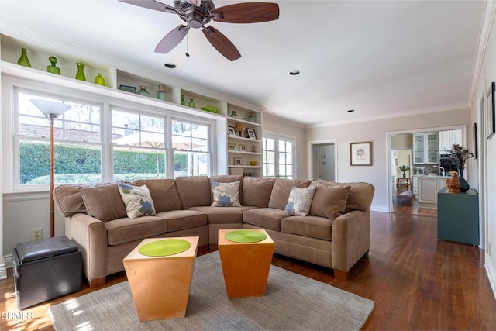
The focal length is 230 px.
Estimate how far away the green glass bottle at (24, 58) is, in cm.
238.5
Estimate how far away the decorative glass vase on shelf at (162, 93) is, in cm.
345.1
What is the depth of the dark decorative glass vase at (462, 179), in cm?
332.0
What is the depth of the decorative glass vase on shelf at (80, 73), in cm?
272.0
